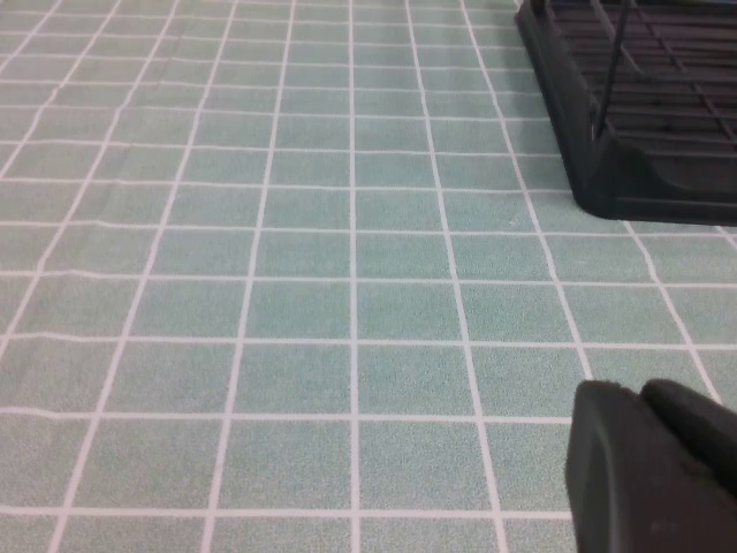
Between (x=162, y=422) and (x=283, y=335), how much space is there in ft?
0.218

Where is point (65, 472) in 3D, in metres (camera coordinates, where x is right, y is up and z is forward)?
(-0.112, -0.071, 0.267)

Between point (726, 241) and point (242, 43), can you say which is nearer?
point (726, 241)

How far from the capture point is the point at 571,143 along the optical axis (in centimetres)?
42.7

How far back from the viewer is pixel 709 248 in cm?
36.7

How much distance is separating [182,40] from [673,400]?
573 mm

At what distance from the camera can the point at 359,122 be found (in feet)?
1.571

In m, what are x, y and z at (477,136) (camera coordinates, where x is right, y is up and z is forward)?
(0.077, 0.099, 0.462)

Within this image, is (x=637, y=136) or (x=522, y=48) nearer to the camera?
(x=637, y=136)

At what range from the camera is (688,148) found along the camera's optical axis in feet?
1.237

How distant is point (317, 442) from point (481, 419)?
6.7cm

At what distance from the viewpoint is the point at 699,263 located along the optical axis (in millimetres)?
357

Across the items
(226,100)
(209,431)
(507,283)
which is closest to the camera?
(209,431)

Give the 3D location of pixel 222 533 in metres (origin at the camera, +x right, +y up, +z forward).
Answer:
(-0.048, -0.087, 0.247)

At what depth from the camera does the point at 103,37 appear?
601 millimetres

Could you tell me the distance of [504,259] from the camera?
0.362 metres

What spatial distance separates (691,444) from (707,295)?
27.5cm

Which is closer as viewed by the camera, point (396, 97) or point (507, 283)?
point (507, 283)

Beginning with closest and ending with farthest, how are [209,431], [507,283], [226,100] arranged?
[209,431] < [507,283] < [226,100]

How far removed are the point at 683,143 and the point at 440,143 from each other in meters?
0.144

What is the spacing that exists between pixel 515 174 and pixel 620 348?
14.9 centimetres

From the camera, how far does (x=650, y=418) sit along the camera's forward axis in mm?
100

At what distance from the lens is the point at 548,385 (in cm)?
29.6
